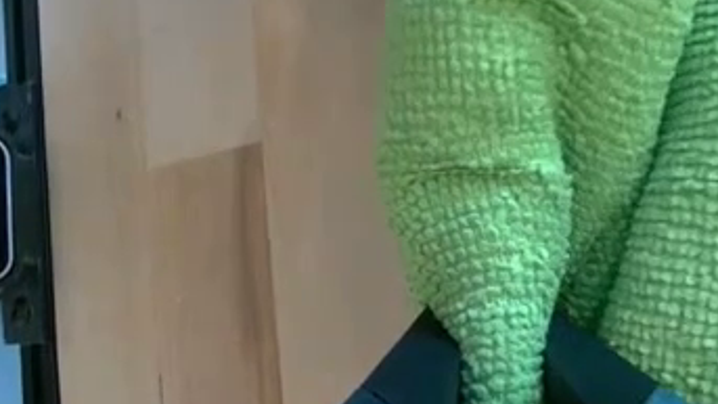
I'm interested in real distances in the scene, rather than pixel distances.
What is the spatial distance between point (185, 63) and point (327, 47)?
0.042 metres

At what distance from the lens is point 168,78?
0.159m

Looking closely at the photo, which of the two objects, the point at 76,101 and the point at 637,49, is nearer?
the point at 637,49

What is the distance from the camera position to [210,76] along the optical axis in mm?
150

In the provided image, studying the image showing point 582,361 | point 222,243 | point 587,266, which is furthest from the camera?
point 222,243

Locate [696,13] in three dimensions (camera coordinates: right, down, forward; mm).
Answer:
(50, -28, 96)

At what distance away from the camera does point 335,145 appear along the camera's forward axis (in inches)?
5.03

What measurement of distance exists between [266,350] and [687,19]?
3.84 inches

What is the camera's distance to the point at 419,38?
0.100 m

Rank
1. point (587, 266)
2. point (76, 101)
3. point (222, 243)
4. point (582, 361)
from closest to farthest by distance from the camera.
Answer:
point (582, 361)
point (587, 266)
point (222, 243)
point (76, 101)

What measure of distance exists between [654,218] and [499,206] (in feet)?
0.076

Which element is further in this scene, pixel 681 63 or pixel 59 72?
pixel 59 72

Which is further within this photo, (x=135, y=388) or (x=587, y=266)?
(x=135, y=388)

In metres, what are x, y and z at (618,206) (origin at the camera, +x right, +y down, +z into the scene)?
(0.039, 0.001, 0.099)

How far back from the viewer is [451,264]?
93 millimetres

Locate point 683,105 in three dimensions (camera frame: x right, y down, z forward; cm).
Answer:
(4.8, -1.4, 9.6)

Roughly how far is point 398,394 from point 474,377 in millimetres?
19

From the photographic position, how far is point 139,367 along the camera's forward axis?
0.165 metres

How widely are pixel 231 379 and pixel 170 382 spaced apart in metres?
0.020

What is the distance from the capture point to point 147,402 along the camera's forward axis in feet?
0.535

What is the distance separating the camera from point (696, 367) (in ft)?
0.289

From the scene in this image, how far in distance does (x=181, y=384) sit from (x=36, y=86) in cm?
9.4

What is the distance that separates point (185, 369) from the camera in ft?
0.507
